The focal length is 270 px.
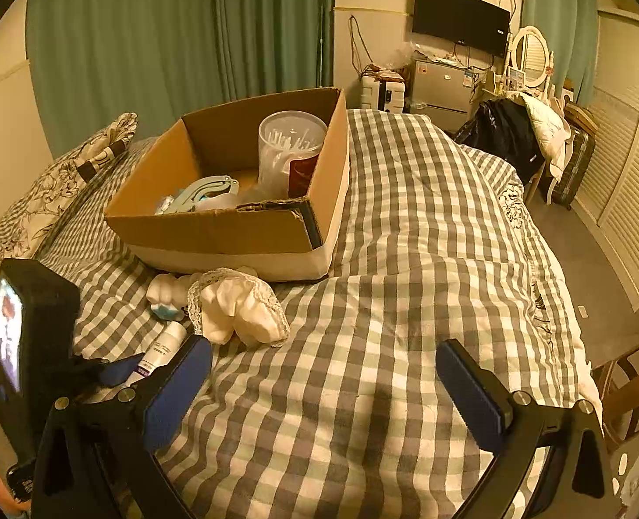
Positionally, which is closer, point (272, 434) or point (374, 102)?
point (272, 434)

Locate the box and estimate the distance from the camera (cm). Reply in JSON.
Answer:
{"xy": [220, 230], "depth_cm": 17.9}

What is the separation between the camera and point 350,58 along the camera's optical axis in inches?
61.14

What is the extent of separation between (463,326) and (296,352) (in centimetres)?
10.6

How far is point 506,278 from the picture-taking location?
0.186 metres

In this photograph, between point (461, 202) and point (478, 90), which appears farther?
point (478, 90)

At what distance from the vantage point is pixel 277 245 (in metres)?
0.187

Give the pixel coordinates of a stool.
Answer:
[632,386]

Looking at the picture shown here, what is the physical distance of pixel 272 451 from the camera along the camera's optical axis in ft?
0.351

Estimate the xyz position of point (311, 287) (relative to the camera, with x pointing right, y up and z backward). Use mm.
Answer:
(-6, -23, -221)

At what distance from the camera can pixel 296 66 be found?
5.572 feet

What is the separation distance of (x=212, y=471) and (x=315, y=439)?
0.059 metres

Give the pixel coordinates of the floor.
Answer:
(588, 273)

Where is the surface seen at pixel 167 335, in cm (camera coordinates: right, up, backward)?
(-13.5, -6.7, -20.6)

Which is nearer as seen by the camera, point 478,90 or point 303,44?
point 478,90

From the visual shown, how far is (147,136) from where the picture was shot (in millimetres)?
1111

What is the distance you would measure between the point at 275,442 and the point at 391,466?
61 mm

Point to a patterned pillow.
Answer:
(49, 185)

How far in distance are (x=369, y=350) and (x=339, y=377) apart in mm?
27

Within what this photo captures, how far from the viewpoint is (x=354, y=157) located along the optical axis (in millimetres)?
323

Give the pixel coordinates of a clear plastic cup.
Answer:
(288,150)

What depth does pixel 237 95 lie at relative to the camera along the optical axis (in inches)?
73.05

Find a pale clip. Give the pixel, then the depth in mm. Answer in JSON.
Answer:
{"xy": [207, 189], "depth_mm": 302}
